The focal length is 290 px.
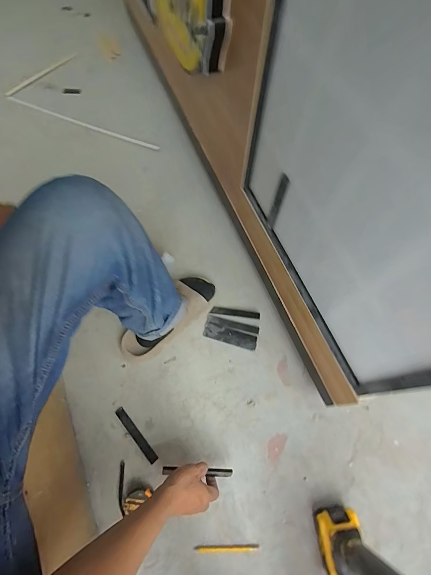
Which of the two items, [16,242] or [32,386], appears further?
[32,386]

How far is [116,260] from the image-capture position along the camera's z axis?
1.182ft

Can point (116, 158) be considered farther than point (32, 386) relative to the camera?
Yes

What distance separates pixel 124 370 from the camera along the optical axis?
2.428 ft

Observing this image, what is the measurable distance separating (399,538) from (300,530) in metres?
0.21

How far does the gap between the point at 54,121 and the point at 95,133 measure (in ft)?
0.57

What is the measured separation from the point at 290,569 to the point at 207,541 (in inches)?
6.97

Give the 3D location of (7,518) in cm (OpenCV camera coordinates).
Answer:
(-24.7, 27.4, 34.3)

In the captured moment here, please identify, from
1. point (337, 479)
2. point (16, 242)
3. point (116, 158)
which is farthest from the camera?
point (116, 158)

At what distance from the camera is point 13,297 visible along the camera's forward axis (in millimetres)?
323

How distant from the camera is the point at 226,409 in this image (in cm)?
70.8

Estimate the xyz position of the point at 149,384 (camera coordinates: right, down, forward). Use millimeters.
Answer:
(-165, 245, 733)

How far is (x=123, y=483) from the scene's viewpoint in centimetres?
63.6

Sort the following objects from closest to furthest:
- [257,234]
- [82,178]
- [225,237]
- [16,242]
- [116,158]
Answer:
1. [16,242]
2. [82,178]
3. [257,234]
4. [225,237]
5. [116,158]

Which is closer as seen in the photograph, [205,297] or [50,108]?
[205,297]

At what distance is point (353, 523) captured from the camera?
0.57m

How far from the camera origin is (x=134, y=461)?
659 millimetres

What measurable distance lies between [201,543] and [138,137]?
1.20 meters

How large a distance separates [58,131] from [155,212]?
56.1 cm

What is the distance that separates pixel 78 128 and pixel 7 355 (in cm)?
105.3

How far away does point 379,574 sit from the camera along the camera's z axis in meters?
0.44

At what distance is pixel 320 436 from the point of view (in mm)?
683

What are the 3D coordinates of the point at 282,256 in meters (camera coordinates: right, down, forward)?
(0.151, -0.068, 0.650)
